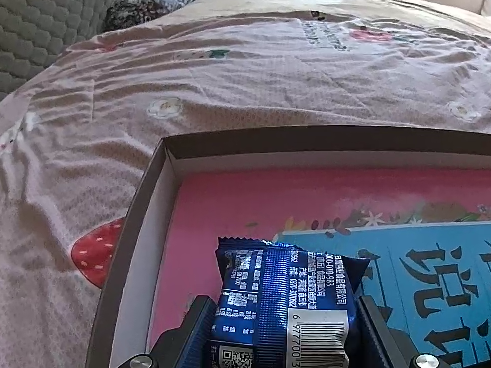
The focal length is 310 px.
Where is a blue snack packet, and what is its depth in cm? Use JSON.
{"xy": [284, 341], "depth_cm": 9.8}
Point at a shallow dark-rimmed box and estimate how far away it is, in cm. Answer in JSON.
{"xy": [123, 316], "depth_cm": 11.5}
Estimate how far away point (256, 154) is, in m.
0.187
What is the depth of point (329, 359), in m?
0.096
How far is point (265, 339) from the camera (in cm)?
9.8
